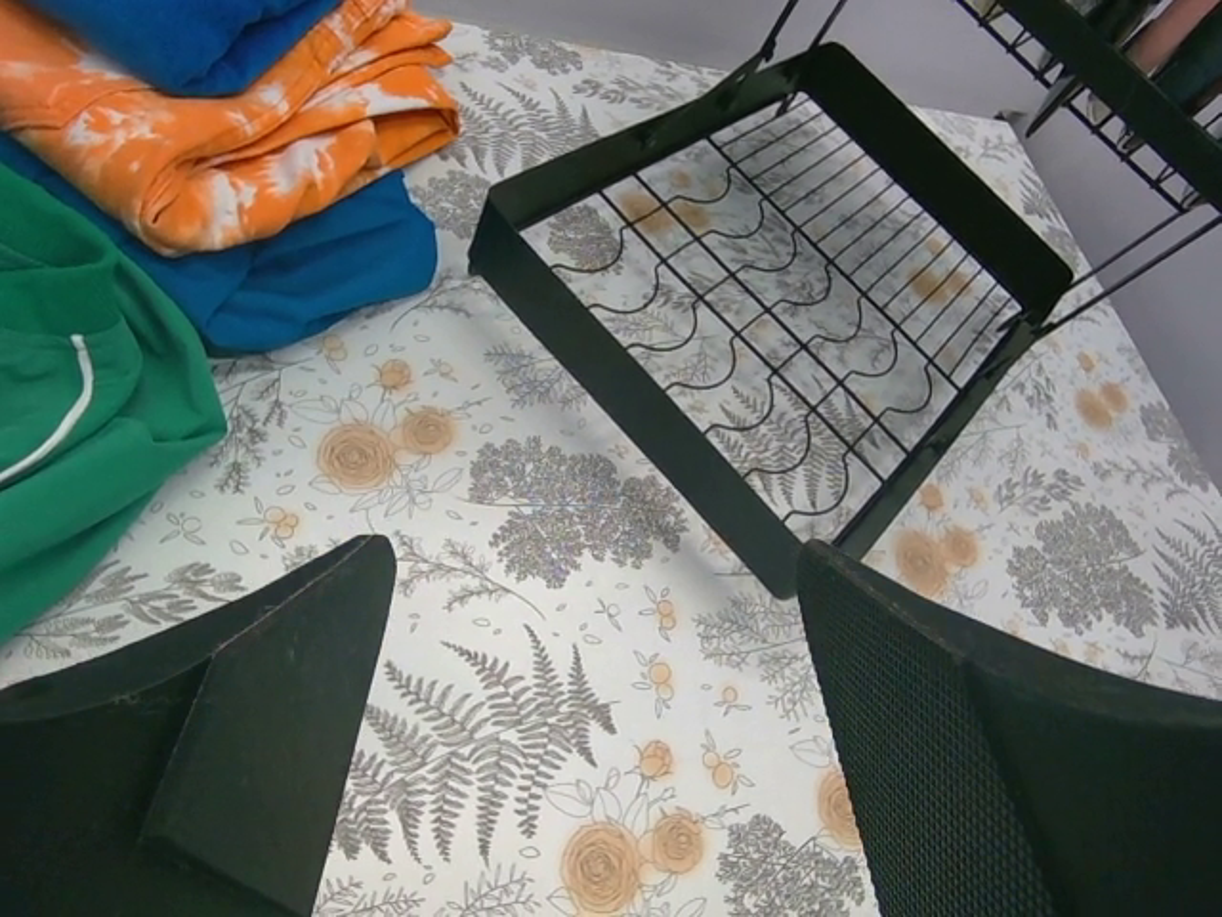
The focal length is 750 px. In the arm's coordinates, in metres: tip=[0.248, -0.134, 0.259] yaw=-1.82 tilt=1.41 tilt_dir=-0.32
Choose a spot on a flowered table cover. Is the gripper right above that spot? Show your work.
Flowered table cover: pixel (596, 736)
Spot straight below the gripper: (399, 743)
Gap right in the image ≈ 0.097 m
Gap up in the image ≈ 0.009 m
Image right, in the arm's axes = (cos(yaw), sin(yaw)) = (cos(-1.82), sin(-1.82)) = (-0.247, -0.969)
Image up, in the arm's axes = (-sin(yaw), cos(yaw)) = (0.969, -0.247)
Move = gap right × image right + gap up × image up = 0.097 × (-0.247, -0.969) + 0.009 × (0.969, -0.247) = (-0.015, -0.096) m
Goal = tip + move = (0.248, -0.134) + (-0.015, -0.096) = (0.233, -0.230) m
Distance to move = √((-0.015)² + (-0.096)²) = 0.097 m
Lined up (within 0.02 m)? 0.097 ≥ 0.02, so no
